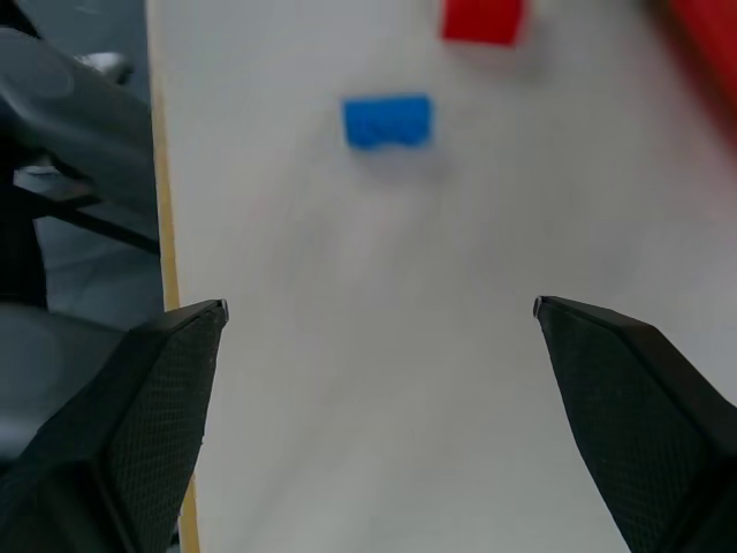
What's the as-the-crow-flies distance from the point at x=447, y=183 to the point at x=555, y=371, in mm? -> 99
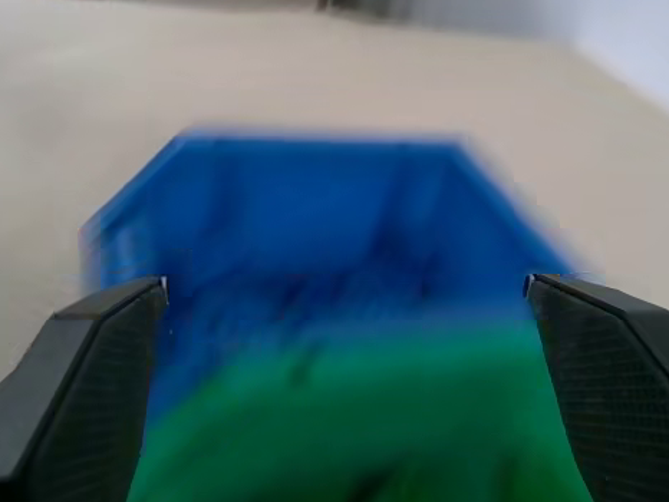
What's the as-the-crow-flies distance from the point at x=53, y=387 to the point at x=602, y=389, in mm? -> 70
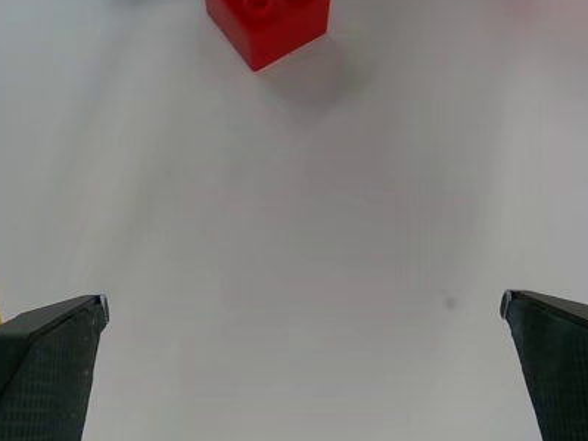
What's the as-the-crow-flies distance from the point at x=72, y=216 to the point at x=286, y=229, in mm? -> 73
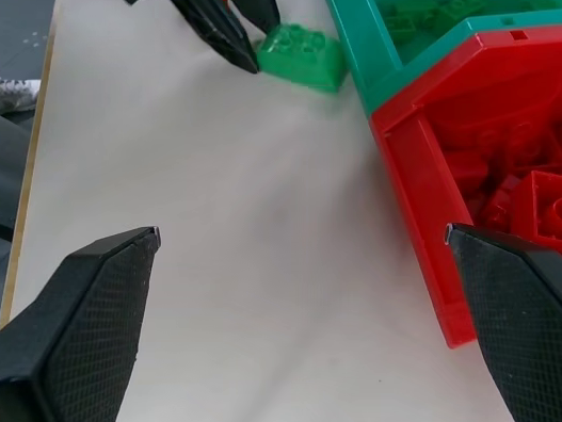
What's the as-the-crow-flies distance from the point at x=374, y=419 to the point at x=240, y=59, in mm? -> 218
